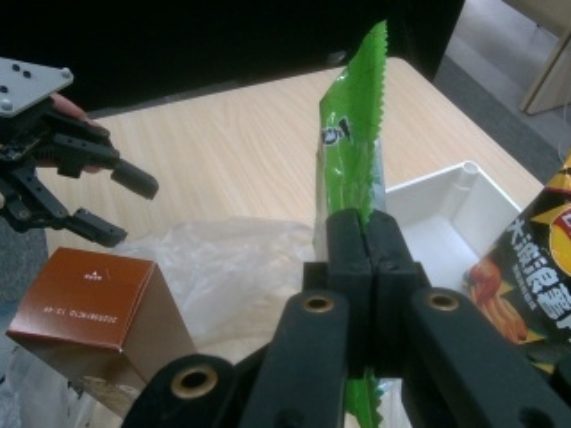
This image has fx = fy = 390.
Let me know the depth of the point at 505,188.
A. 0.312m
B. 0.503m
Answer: B
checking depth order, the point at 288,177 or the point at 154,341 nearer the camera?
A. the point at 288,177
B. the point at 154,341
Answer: B
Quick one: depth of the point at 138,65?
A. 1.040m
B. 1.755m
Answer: A
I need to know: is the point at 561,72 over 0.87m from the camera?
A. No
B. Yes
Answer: B
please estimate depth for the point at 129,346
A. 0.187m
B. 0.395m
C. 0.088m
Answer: A
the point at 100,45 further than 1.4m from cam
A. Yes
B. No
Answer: B
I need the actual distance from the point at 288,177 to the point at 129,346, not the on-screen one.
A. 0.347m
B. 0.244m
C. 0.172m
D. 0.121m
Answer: A
